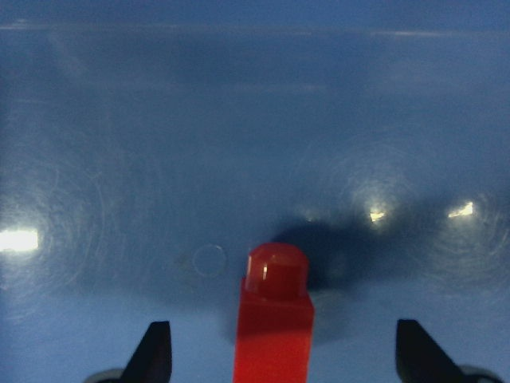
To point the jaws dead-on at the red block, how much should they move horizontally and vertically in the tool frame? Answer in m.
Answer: left: 0.005, up: 0.005
